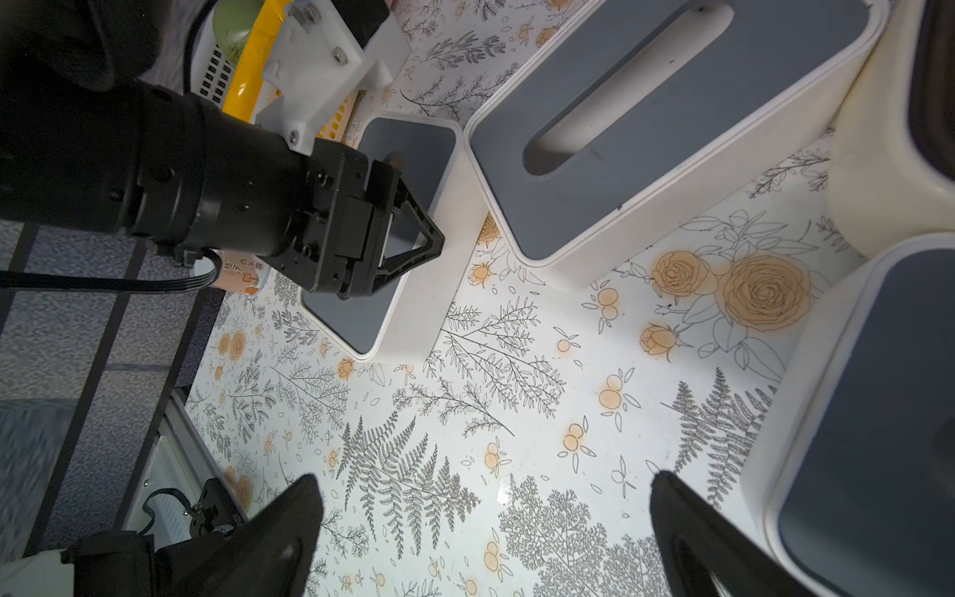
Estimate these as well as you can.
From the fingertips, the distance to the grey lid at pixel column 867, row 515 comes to 12.7 centimetres.
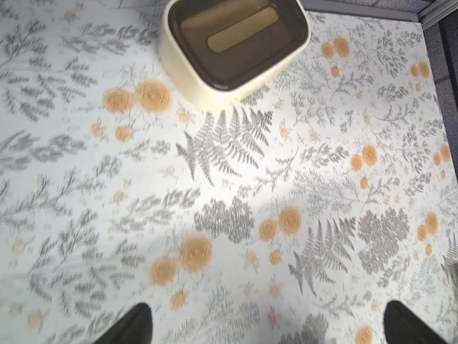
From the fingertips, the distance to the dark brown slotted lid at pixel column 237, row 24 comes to 31.1 centimetres.
